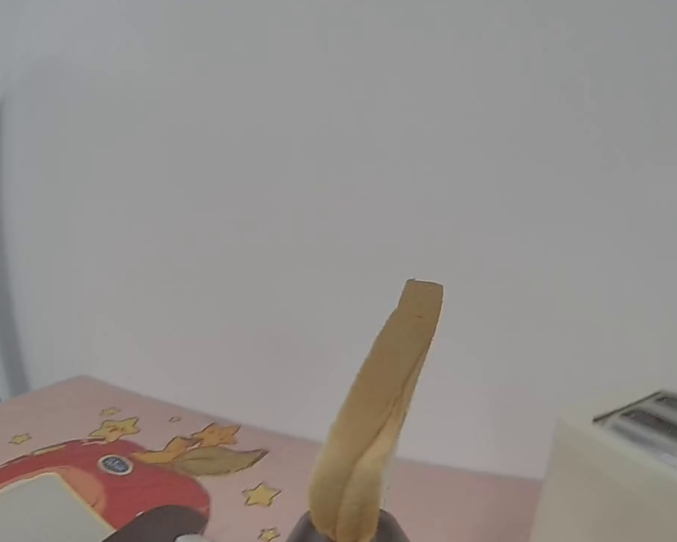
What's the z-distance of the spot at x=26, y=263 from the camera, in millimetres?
Estimated at 891 mm.
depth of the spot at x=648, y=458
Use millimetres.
It's about 154 mm away.
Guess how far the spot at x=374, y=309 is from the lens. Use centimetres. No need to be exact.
Somewhere near 44 cm.
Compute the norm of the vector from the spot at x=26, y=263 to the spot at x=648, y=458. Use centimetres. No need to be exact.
Looks like 126 cm.
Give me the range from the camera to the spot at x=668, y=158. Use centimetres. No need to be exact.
Approximately 29 cm.
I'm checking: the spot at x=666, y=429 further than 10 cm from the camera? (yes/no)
yes
